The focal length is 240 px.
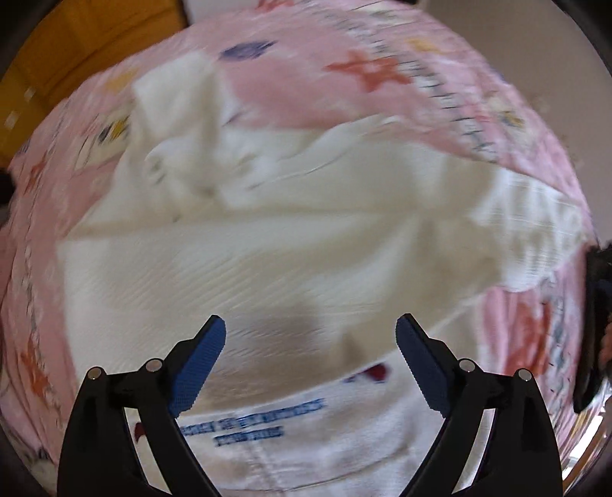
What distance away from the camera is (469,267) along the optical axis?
0.720ft

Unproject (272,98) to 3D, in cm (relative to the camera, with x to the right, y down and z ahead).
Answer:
(-5.2, -22.8, 28.7)

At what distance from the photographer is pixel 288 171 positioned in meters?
0.242

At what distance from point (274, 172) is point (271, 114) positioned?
108 mm

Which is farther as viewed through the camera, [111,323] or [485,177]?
[485,177]

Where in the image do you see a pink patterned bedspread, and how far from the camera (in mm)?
(306, 95), 290 mm

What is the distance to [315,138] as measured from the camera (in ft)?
0.836

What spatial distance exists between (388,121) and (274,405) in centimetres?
36.5

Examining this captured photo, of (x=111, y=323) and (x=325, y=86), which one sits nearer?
(x=111, y=323)

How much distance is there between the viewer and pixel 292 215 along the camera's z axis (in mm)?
232

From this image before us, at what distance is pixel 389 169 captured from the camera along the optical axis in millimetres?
249

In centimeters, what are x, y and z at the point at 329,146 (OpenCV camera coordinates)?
(2.4, -12.4, 25.2)

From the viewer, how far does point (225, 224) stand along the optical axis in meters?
0.225

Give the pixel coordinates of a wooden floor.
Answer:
(77,50)

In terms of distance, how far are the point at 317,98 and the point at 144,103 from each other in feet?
0.920

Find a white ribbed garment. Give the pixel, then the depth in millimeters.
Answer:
(267, 244), 224 millimeters

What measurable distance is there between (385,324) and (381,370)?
0.149 ft

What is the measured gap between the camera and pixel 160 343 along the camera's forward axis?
194 millimetres

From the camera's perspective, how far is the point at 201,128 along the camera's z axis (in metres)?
0.239
